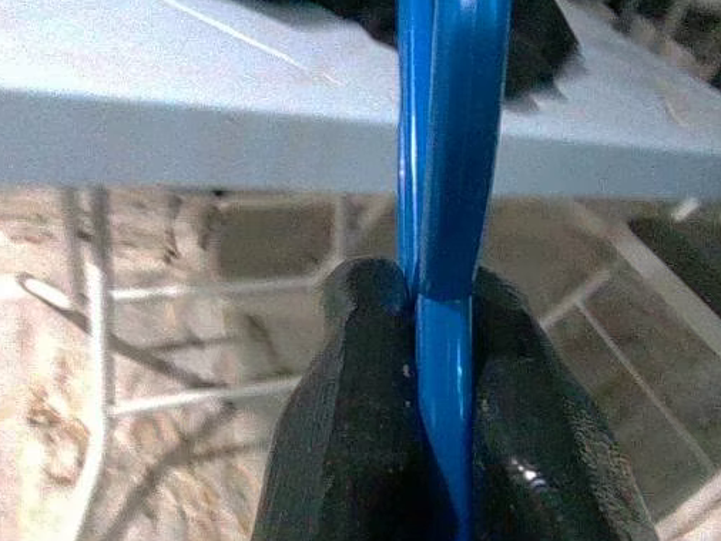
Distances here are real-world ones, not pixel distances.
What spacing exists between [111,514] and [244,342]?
14.67 inches

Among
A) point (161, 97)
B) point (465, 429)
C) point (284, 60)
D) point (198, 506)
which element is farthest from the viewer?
point (198, 506)

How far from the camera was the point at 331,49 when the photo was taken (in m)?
0.35

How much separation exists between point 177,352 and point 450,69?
3.530 ft

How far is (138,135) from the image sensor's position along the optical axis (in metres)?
0.24

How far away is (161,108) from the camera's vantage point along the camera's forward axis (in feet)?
0.79

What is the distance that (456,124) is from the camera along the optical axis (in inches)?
2.40

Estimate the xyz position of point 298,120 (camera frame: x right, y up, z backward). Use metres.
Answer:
(-0.029, 0.070, -0.270)

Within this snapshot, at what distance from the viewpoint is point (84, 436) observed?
36.19 inches

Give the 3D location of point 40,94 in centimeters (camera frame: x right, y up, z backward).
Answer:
(-12.2, 6.8, -22.4)

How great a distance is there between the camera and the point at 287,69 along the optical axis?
1.015 ft

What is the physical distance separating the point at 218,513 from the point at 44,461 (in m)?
0.27

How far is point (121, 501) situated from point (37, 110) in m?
0.78

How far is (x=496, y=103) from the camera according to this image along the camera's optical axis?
6.1 cm

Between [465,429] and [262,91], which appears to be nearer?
[465,429]

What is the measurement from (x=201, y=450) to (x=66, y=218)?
1.465ft

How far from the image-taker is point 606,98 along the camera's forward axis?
0.42 m

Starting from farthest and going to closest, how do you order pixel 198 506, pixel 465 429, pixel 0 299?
pixel 0 299 > pixel 198 506 > pixel 465 429

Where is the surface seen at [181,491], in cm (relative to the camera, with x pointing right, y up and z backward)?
(-27.0, -33.4, -89.0)

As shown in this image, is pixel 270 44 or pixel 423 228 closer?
pixel 423 228

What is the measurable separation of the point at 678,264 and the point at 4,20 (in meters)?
0.99

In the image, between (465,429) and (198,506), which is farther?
(198,506)

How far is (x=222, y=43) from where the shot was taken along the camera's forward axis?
0.31 meters
